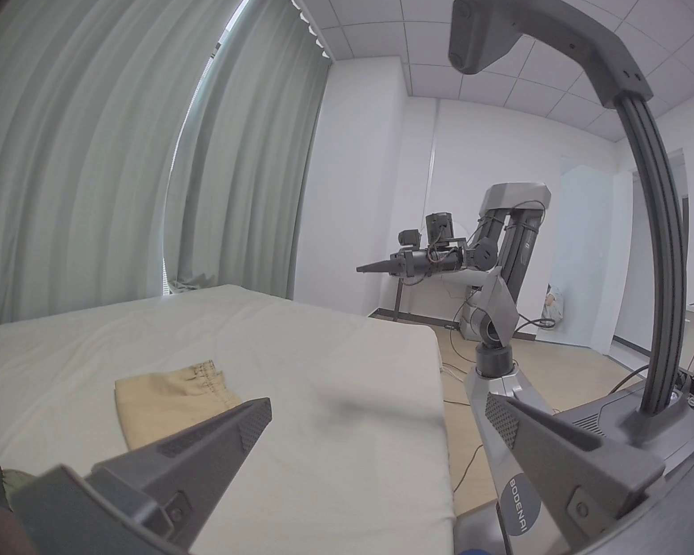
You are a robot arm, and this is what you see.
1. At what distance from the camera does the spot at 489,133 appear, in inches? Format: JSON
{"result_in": 91.5}
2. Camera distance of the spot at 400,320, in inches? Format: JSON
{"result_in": 110.5}
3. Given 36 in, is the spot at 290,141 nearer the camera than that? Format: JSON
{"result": false}
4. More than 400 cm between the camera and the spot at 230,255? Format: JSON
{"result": false}
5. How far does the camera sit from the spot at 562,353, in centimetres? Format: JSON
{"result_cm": 194.5}
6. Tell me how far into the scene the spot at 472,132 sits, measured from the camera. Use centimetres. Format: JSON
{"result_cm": 239.9}
